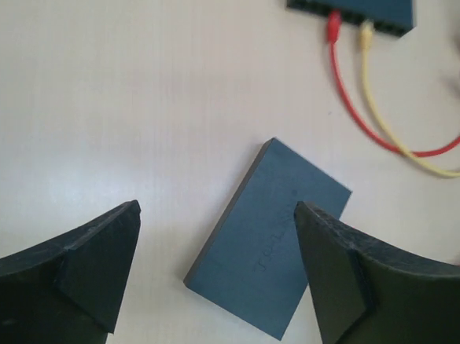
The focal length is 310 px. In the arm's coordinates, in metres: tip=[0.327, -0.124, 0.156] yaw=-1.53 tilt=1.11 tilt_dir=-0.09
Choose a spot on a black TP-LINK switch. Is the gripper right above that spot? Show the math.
Black TP-LINK switch: pixel (383, 2)
Where the gripper would land: (183, 222)
Offset right in the picture: about 0.218 m
Offset up in the picture: about 0.250 m
Picture right, in the arm's axes = (cos(yaw), sin(yaw)) = (cos(-1.53), sin(-1.53)) = (0.041, -0.999)
Picture up, in the arm's axes = (-sin(yaw), cos(yaw)) = (0.999, 0.041)
Move = offset right * picture right + offset up * picture up = 0.218 * (0.041, -0.999) + 0.250 * (0.999, 0.041) = (0.259, -0.208) m
Target = tip + move = (0.327, -0.124) + (0.259, -0.208) = (0.586, -0.332) m
Distance to move = sqrt(0.259^2 + (-0.208)^2) = 0.332 m
Lined up (within 0.02 m)? 0.332 >= 0.02, so no
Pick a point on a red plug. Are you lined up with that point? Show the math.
Red plug: pixel (334, 22)
Where the gripper would land: (183, 222)
Offset right in the picture: about 0.158 m
Offset up in the picture: about 0.221 m
Picture right, in the arm's axes = (cos(yaw), sin(yaw)) = (cos(-1.53), sin(-1.53)) = (0.041, -0.999)
Picture up, in the arm's axes = (-sin(yaw), cos(yaw)) = (0.999, 0.041)
Move = offset right * picture right + offset up * picture up = 0.158 * (0.041, -0.999) + 0.221 * (0.999, 0.041) = (0.227, -0.149) m
Target = tip + move = (0.327, -0.124) + (0.227, -0.149) = (0.554, -0.273) m
Distance to move = sqrt(0.227^2 + (-0.149)^2) = 0.272 m
Lined up (within 0.02 m)? 0.272 >= 0.02, so no
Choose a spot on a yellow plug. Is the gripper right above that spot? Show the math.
Yellow plug: pixel (367, 27)
Where the gripper would land: (183, 222)
Offset right in the picture: about 0.200 m
Offset up in the picture: about 0.220 m
Picture right, in the arm's axes = (cos(yaw), sin(yaw)) = (cos(-1.53), sin(-1.53)) = (0.041, -0.999)
Picture up, in the arm's axes = (-sin(yaw), cos(yaw)) = (0.999, 0.041)
Move = offset right * picture right + offset up * picture up = 0.200 * (0.041, -0.999) + 0.220 * (0.999, 0.041) = (0.228, -0.191) m
Target = tip + move = (0.327, -0.124) + (0.228, -0.191) = (0.555, -0.315) m
Distance to move = sqrt(0.228^2 + (-0.191)^2) = 0.297 m
Lined up (within 0.02 m)? 0.297 >= 0.02, so no
